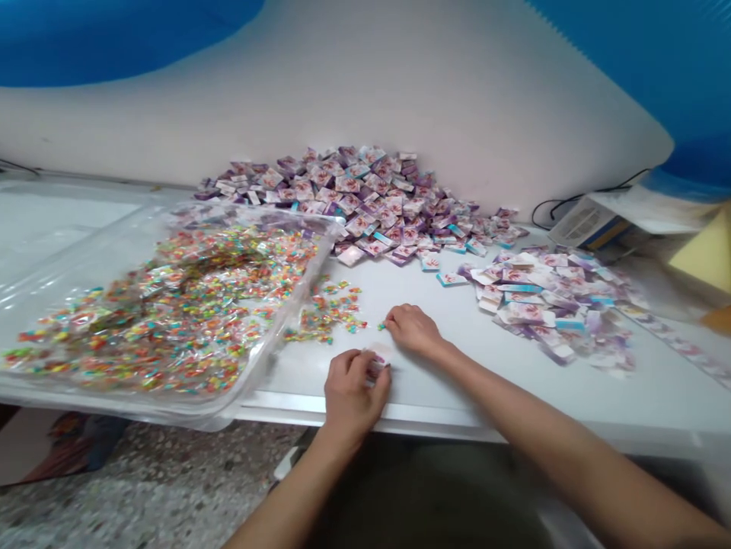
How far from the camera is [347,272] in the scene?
556 millimetres

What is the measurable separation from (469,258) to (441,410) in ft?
1.43

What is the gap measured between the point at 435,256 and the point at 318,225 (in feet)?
1.01

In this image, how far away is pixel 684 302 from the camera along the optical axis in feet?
1.68

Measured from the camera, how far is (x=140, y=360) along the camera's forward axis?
34.3 cm

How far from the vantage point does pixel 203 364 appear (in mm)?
354

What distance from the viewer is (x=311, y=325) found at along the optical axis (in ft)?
1.44

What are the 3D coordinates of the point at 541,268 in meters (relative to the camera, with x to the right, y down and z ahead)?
(0.381, -0.017, 0.493)

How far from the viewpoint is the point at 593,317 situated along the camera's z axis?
1.360 feet

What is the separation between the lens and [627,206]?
19.27 inches

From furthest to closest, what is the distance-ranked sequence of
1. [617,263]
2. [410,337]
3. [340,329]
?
[617,263] → [340,329] → [410,337]

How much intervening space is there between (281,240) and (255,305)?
17.6 cm

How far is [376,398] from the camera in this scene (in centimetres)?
29.6

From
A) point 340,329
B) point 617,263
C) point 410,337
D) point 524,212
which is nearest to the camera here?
point 410,337

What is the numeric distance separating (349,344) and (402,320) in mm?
115

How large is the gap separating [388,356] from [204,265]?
1.366ft

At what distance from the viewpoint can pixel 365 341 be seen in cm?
42.9

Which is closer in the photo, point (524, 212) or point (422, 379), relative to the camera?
point (422, 379)

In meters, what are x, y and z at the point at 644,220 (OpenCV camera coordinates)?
(0.596, -0.154, 0.467)

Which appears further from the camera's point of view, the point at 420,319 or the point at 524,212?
the point at 524,212

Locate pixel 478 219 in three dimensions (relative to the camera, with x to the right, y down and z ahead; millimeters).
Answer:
(326, -209, 675)

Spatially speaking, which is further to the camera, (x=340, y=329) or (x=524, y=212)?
(x=524, y=212)

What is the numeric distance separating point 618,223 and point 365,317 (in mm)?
696
